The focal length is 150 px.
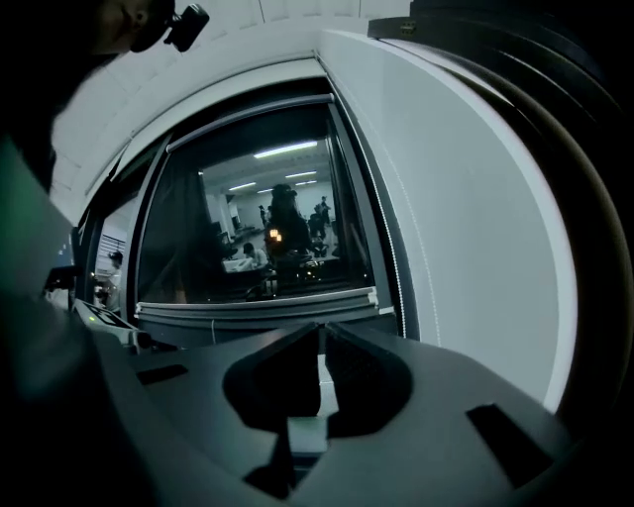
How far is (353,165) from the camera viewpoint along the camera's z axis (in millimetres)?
370

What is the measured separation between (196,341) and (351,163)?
0.635 m

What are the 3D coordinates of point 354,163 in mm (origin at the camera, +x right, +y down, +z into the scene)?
(99, -240, 371)

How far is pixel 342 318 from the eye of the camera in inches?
11.36

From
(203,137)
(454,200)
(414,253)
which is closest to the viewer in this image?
(454,200)

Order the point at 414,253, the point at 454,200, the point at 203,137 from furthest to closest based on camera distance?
the point at 203,137
the point at 414,253
the point at 454,200

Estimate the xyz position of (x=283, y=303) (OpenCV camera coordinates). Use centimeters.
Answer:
(-7.3, 11.3, 30.8)

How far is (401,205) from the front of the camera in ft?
0.911

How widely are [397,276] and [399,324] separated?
0.105 metres

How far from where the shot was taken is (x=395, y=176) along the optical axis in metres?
0.277

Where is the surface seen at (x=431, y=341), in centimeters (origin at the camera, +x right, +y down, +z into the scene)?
(20.3, 16.2, 20.5)

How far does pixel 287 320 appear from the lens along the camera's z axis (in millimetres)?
294

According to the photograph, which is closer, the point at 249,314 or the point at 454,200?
the point at 454,200

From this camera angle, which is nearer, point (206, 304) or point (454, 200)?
point (454, 200)

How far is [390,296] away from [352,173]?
316 millimetres

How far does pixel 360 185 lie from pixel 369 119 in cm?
20.3

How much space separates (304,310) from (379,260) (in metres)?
0.192

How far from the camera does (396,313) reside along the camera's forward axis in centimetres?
28.5

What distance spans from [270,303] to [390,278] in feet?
0.863

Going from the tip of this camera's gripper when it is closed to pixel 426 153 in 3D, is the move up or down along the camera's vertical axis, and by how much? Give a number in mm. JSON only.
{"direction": "up", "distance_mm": 201}

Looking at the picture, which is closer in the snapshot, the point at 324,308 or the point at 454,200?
the point at 454,200

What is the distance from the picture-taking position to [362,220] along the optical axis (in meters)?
0.334

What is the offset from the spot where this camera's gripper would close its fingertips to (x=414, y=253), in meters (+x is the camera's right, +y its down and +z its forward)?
(0.191, -0.047, 0.150)

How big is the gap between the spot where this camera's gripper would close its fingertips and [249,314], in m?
0.259

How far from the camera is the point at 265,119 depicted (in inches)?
18.82

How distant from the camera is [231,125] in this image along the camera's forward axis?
0.472m

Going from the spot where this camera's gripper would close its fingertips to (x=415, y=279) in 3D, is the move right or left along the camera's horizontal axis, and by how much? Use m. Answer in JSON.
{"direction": "right", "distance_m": 0.197}
